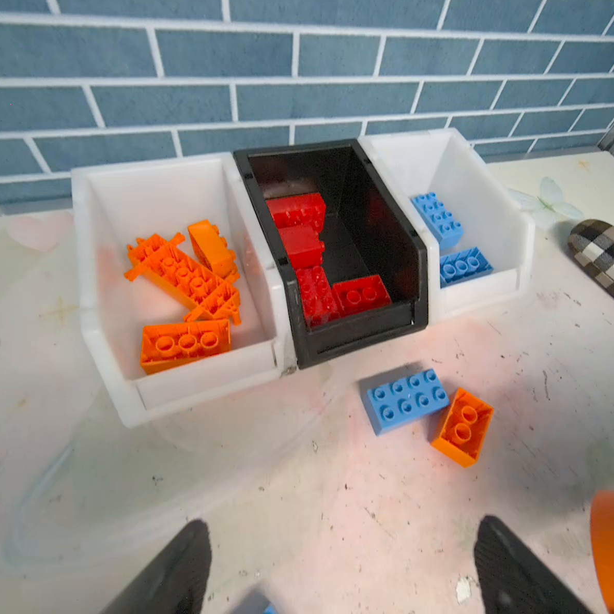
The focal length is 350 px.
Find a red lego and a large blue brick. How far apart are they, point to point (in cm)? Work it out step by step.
Red lego: at (362, 294), depth: about 31.9 cm
Large blue brick: at (196, 52), depth: about 31.1 cm
Offset in the image plane: about 25.1 cm
Depth offset = 31.9 - 31.1 = 0.8 cm
Total distance = sqrt(offset in the image plane^2 + depth offset^2) = sqrt(25.1^2 + 0.8^2) = 25.1 cm
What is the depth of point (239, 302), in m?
0.301
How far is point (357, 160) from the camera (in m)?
0.330
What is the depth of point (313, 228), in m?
0.363
